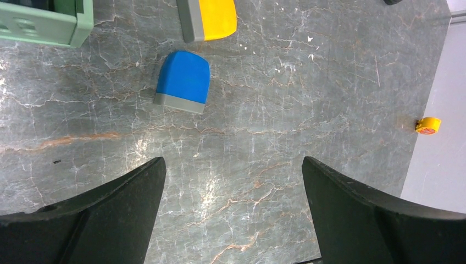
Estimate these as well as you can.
1. Which vertical edge of the frame is not the closest one to the mint-green tray seen at x=18, y=29, left or right?
right
2. Moving the mint-green tray seen at x=18, y=29 away from the photo's centre by pulling: which side is the puller on, left or right?
left
3. Should a hand pushing the blue eraser toward the gripper rest on its right side, camera's view?
no
